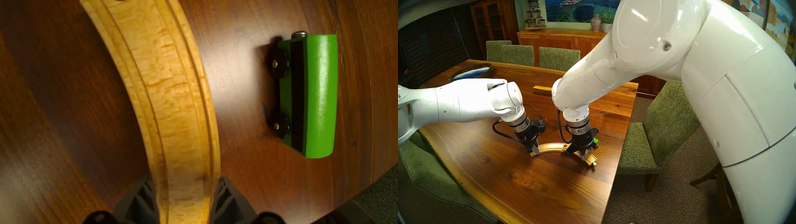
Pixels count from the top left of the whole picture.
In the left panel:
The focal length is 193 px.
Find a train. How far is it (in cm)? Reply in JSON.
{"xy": [309, 94], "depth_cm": 10.1}
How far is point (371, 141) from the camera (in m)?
0.158
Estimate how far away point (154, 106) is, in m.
0.100
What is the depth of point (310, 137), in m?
0.107
